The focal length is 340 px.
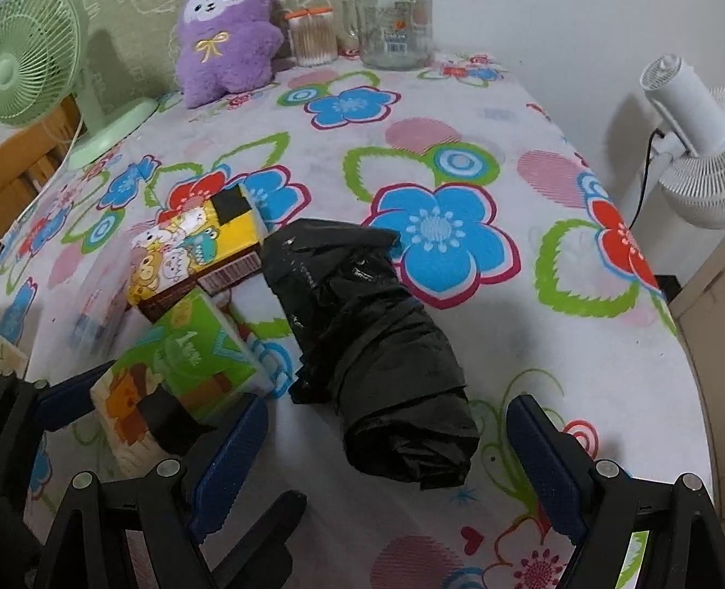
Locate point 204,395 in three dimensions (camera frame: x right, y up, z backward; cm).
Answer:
(-5.5, -3.4, -10.3)

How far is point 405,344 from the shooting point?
95mm

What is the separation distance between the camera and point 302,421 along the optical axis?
0.386 feet

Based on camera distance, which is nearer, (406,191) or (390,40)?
(406,191)

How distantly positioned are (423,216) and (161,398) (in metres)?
0.15

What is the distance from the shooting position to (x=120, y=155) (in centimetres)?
30.4

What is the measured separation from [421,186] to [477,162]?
4.6 cm

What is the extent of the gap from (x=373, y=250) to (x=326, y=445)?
2.91 inches

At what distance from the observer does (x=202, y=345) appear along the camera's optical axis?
0.367 feet

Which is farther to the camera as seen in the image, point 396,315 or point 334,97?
point 334,97

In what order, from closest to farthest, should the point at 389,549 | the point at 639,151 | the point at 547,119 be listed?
the point at 389,549
the point at 547,119
the point at 639,151

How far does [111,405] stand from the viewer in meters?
0.10

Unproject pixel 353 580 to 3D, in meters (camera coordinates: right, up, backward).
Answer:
(-0.005, -0.095, -0.083)

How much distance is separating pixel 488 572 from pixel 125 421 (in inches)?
5.57

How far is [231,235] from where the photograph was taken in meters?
0.14

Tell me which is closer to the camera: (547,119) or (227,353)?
(227,353)

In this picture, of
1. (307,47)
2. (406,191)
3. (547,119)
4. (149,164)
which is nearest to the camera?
(406,191)

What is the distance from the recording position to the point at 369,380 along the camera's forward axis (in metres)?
0.09

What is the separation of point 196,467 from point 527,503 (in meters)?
0.11

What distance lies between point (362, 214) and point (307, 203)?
35 millimetres

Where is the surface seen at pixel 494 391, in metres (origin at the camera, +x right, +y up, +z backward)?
(0.049, -0.036, -0.115)

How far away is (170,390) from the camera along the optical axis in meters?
0.10

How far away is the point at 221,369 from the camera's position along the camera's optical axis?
0.352ft
